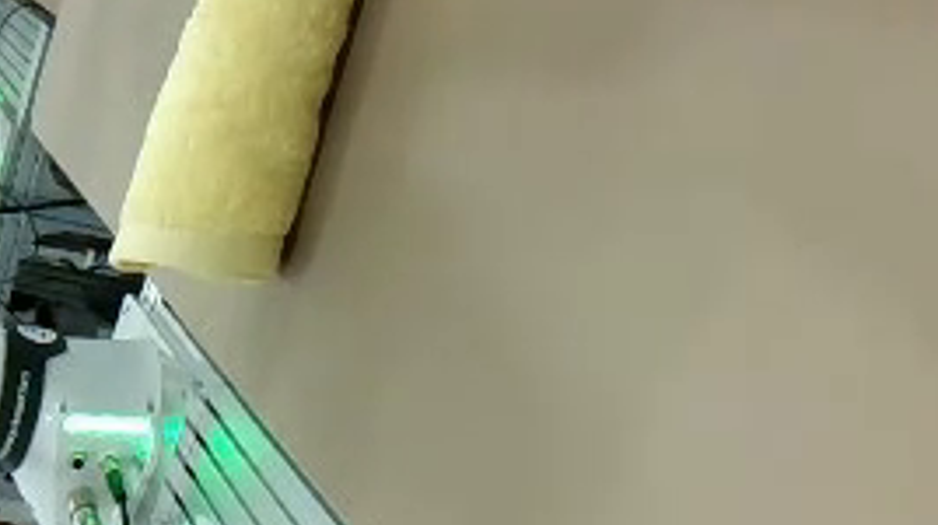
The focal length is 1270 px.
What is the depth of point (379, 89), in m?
0.56
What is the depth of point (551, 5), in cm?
45.3
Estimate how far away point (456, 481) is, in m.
0.44
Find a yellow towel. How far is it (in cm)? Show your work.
Location: (243, 54)
Opposite edges: (181, 37), (332, 80)
Size in the image = sqrt((332 - 181)^2 + (80 - 37)^2) = 157 px
Real size ≈ 7.3 cm
Distance = focal length * real size / size in the image = 1270 * 7.3 / 157 = 59.1 cm
